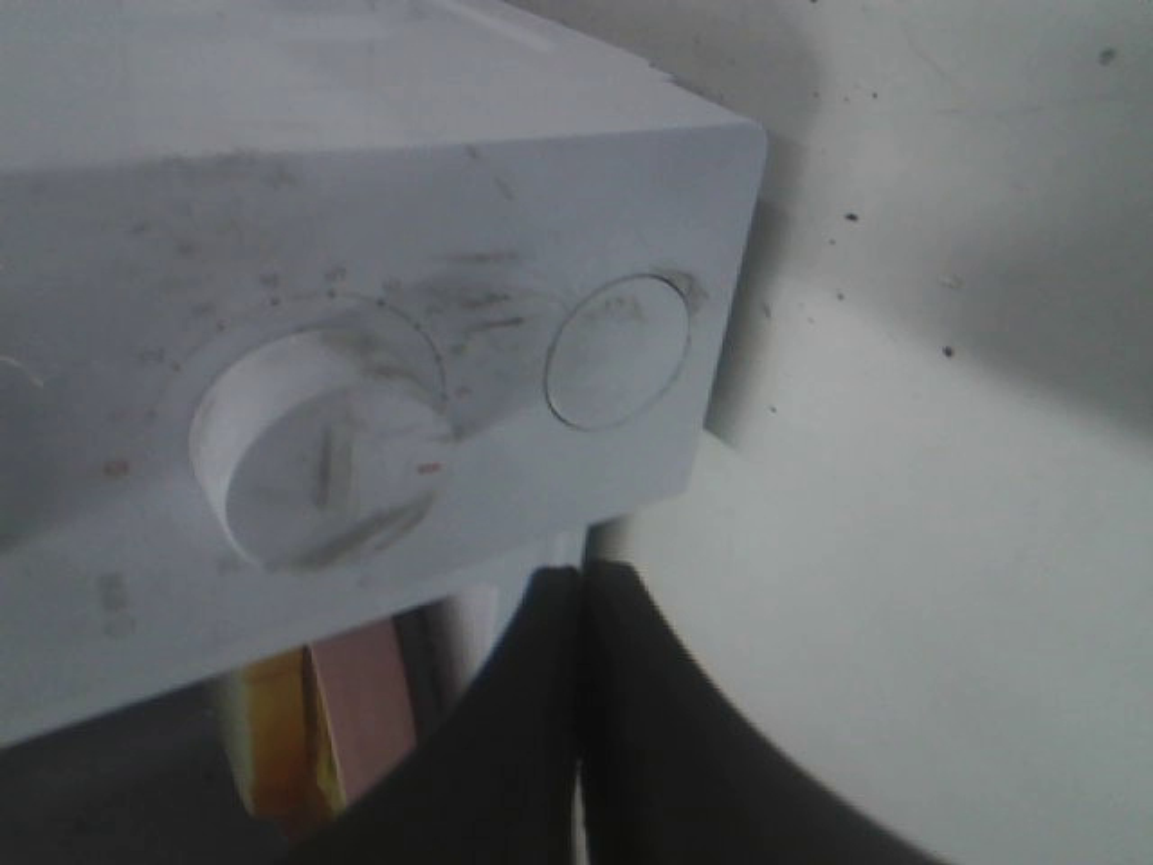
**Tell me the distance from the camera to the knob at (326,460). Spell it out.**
Thirteen centimetres.

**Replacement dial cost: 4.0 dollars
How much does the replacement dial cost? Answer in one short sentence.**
The replacement dial costs 4.0 dollars.

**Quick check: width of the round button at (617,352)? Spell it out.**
Three centimetres.

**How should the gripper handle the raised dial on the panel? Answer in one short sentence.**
Grip it gently by its sides and turn it slowly without pulling on it.

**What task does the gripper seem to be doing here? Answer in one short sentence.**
It seems to be approaching the control panel of a white appliance, perhaps to press or turn one of its controls.

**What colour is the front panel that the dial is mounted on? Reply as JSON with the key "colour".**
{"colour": "white"}

